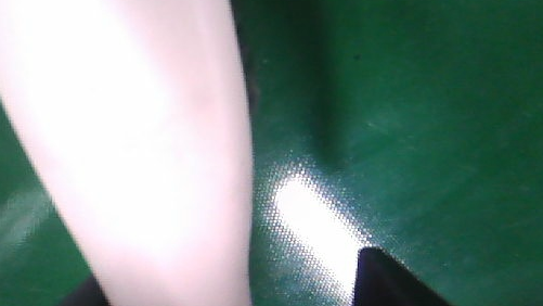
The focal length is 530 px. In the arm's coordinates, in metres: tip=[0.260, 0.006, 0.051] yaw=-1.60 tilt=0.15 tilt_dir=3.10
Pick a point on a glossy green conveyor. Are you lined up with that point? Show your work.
Glossy green conveyor: pixel (415, 41)
Where the gripper would land: (241, 288)
Error right in the picture ≈ 0.043 m
Error up in the picture ≈ 0.044 m
Picture right, in the arm's axes = (cos(yaw), sin(yaw)) = (cos(-1.60), sin(-1.60)) = (-0.029, -1.000)
Picture up, in the arm's axes = (-sin(yaw), cos(yaw)) = (1.000, -0.029)
Move = error right * picture right + error up * picture up = 0.043 * (-0.029, -1.000) + 0.044 * (1.000, -0.029) = (0.043, -0.044) m
Goal = tip + move = (0.260, 0.006) + (0.043, -0.044) = (0.303, -0.038) m
Length of the move = sqrt(0.043^2 + (-0.044)^2) = 0.062 m
Lined up (within 0.02 m)? 0.062 >= 0.02, so no
